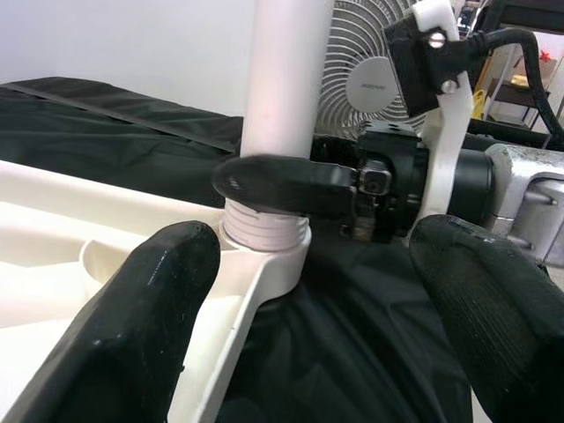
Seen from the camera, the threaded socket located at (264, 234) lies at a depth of 19.7 centimetres.
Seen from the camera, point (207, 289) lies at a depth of 9.3 centimetres.
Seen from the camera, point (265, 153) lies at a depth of 18.1 centimetres.
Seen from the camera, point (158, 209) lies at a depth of 21.2 centimetres.
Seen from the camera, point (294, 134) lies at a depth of 17.8 centimetres.
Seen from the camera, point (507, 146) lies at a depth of 16.4 centimetres.
